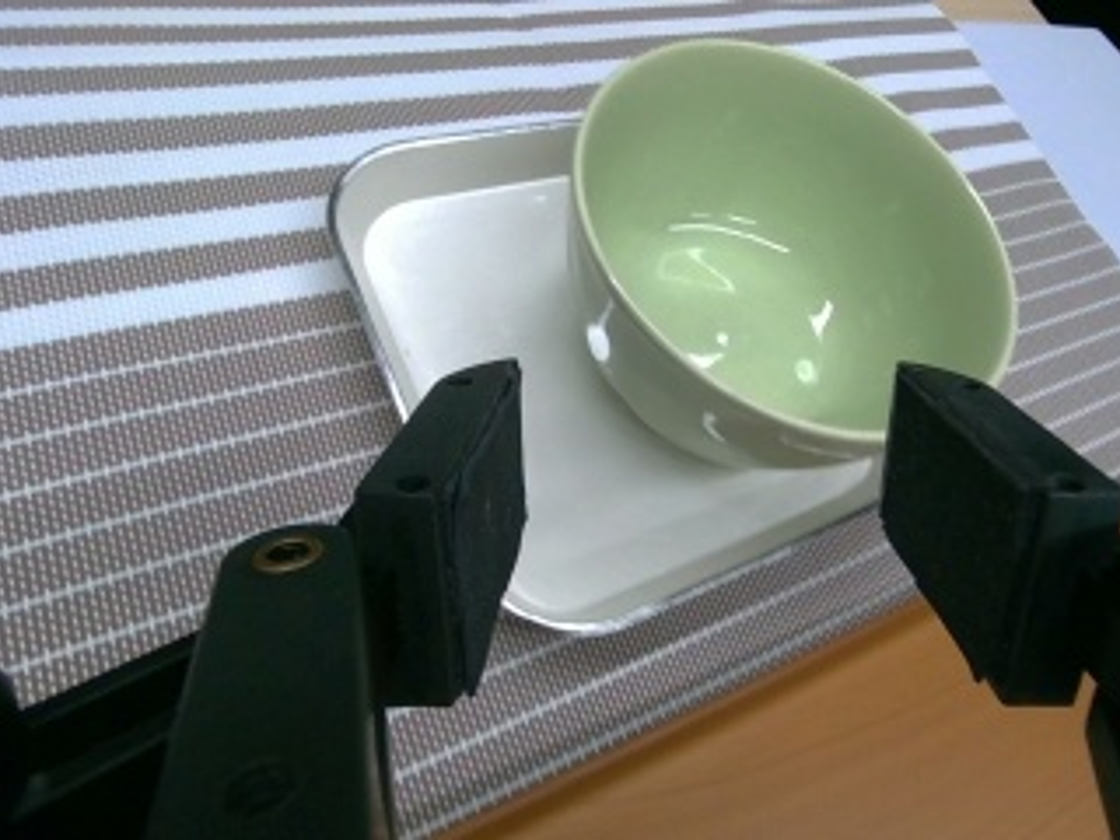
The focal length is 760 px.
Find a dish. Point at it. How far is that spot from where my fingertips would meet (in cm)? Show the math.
Where the fingertips would meet: at (725, 433), depth ≈ 11.2 cm
Dish: at (656, 519), depth ≈ 21.1 cm
Forward = object depth - fingertip depth = 21.1 - 11.2 = 9.9 cm
Right of the fingertips ≈ -1.0 cm
Down from the fingertips ≈ 2.6 cm
Total distance = √(forward² + right² + down²) = √(9.9² + (-1.0)² + 2.6²) = 10.3 cm
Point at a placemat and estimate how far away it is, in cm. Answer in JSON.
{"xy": [155, 414], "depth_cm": 18.2}
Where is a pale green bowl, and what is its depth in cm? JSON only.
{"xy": [789, 260], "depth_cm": 25.0}
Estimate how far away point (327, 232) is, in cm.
21.9
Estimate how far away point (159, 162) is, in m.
0.210
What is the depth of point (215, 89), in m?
0.226
